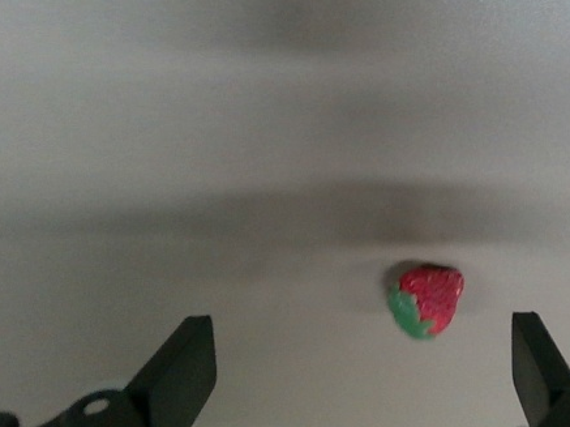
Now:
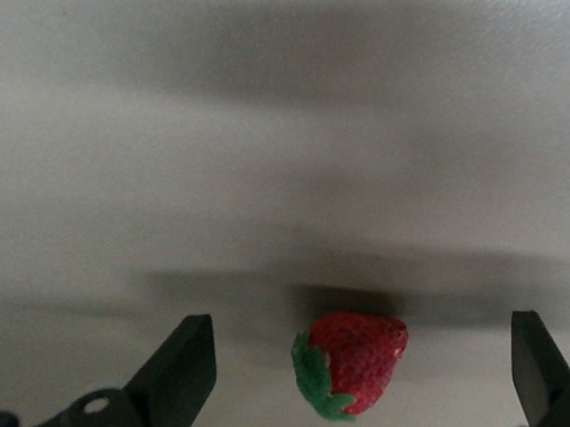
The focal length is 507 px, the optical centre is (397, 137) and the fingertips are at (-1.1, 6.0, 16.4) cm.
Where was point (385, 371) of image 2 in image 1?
[452, 306]
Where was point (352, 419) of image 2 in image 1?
[433, 337]
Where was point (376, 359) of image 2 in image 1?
[445, 298]
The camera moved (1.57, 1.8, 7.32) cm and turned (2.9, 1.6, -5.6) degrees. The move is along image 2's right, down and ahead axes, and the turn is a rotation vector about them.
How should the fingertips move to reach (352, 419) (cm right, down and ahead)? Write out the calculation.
Match in image 1: (433, 337)
Lens distortion: small
With the camera's turn undone = (433, 337) rotated by (-2.9, -1.6, 5.6) degrees = (398, 369)
Parallax in y = 369 - 419 = -50 px
Pixels from centre = 369 - 137 = 232 px
Depth = (focal length * move down - pixels from centre * move ahead) / parallax = (507 * 1.8 - 232 * 7.32) / (-50) = (912.6 - 1698.24) / (-50) = -785.64 / (-50) = 15.7 cm
Right of the camera = (x - centre x) * depth / focal length = (352 - 397) * 15.7 / 507 = -1.4 cm
Down from the camera = (y - centre y) * depth / focal length = (419 - 137) * 15.7 / 507 = 8.7 cm
From the fingertips = (right, down, depth) - fingertips = (-1.4, 8.7, 15.7) - (-1.1, 6.0, 16.4) = (-0.3, 2.7, -0.7) cm
Between the fingers? no
